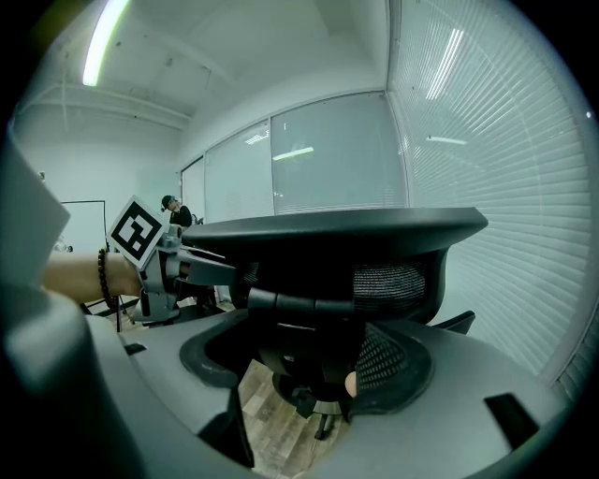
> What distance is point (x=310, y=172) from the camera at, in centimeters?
131.5 centimeters
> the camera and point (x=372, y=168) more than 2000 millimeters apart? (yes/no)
no
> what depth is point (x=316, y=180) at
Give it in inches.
51.2 inches
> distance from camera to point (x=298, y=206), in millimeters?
1405 millimeters
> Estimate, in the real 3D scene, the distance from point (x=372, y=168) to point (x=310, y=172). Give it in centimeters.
58.0 centimeters
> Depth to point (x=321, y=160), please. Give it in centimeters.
125.8 centimeters
